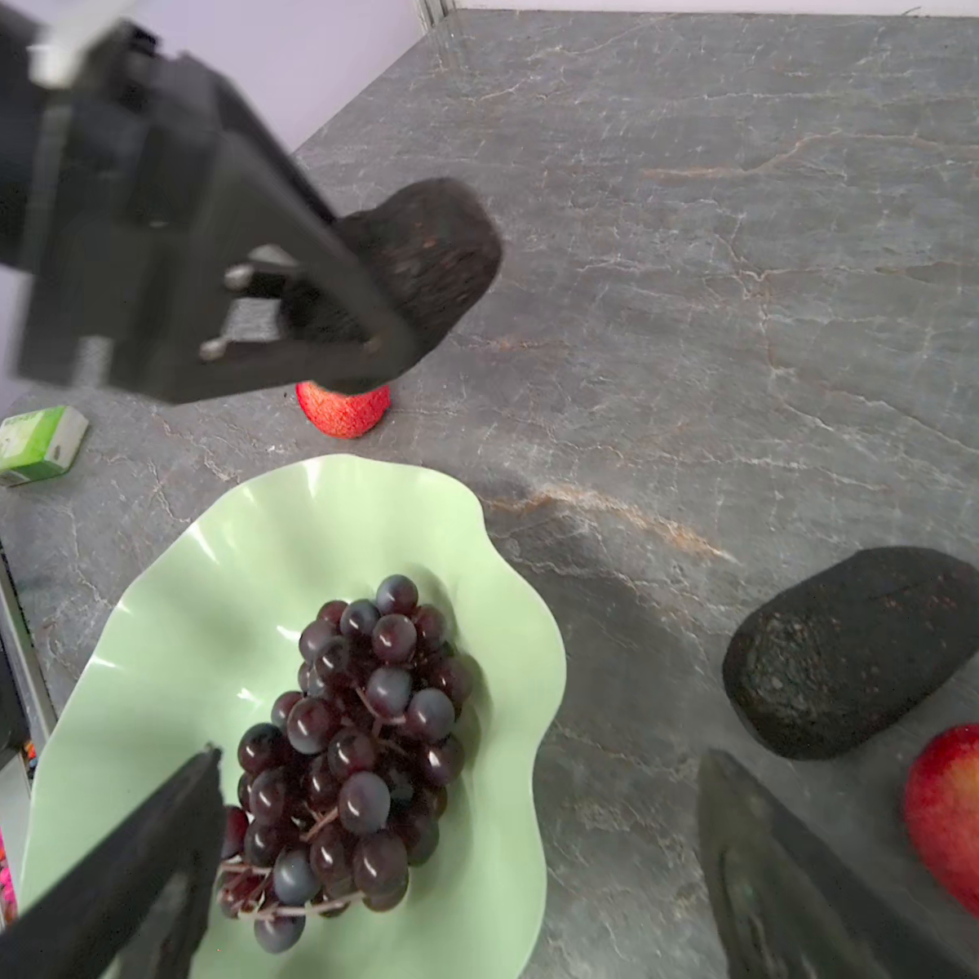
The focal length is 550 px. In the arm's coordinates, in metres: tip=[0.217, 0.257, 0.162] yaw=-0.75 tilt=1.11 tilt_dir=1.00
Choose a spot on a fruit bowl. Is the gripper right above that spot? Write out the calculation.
Fruit bowl: pixel (338, 521)
Where the gripper would land: (581, 836)
Gap right in the picture ≈ -0.098 m
Gap up in the picture ≈ 0.126 m
Picture right, in the arm's axes = (cos(yaw), sin(yaw)) = (cos(-0.75), sin(-0.75)) = (0.732, -0.682)
Picture up, in the arm's axes = (-sin(yaw), cos(yaw)) = (0.682, 0.732)
Move = gap right × picture right + gap up × picture up = -0.098 × (0.732, -0.682) + 0.126 × (0.682, 0.732) = (0.014, 0.159) m
Goal = tip + move = (0.217, 0.257) + (0.014, 0.159) = (0.231, 0.416) m
Distance to move = √(0.014² + 0.159²) = 0.160 m
Lined up (within 0.02 m)? 0.160 ≥ 0.02, so no
